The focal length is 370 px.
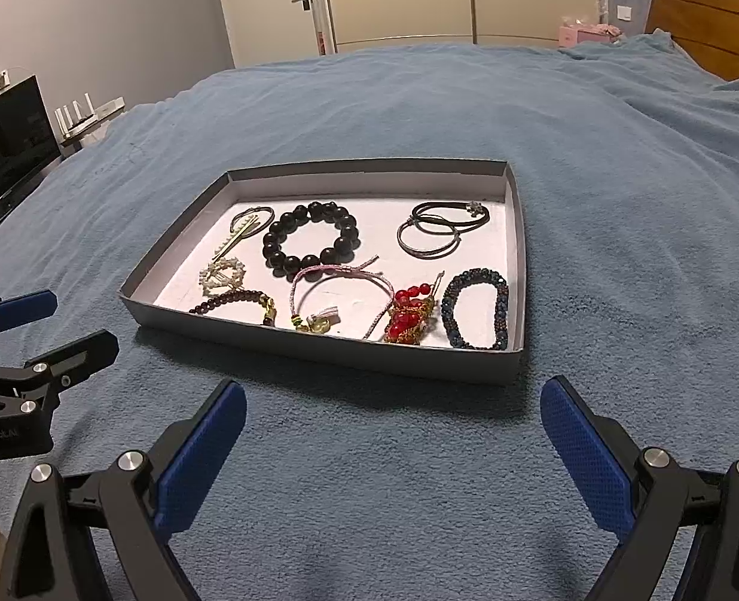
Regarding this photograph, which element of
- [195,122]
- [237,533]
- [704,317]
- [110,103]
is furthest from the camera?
[110,103]

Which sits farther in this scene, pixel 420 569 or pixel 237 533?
pixel 237 533

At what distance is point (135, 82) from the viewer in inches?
64.29

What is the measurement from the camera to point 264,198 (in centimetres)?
37.0

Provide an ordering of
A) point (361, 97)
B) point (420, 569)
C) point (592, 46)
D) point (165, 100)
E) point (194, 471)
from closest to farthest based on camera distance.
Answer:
point (194, 471) → point (420, 569) → point (361, 97) → point (592, 46) → point (165, 100)

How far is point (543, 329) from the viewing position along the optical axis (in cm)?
20.8

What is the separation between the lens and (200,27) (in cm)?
207.7

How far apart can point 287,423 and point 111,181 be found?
63.9 cm

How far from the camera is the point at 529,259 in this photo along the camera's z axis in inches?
9.67

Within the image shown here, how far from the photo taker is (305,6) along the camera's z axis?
7.109ft

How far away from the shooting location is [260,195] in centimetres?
37.0

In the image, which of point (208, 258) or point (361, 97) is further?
point (361, 97)

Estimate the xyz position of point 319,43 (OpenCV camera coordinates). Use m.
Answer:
(-0.424, -2.024, 2.400)

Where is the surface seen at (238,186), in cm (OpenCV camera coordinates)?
(-14.4, -12.2, 37.1)

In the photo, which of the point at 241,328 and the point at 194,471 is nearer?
the point at 194,471

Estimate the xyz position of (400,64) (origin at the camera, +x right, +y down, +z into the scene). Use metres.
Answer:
(0.082, -0.662, 0.883)

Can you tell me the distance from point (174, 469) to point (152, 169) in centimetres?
63.4

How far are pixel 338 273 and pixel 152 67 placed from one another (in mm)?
2512

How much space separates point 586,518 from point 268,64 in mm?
1587

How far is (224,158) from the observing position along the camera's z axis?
486 mm

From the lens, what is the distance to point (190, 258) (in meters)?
0.320

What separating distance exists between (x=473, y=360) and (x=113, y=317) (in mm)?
306

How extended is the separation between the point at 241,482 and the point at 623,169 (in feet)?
1.449
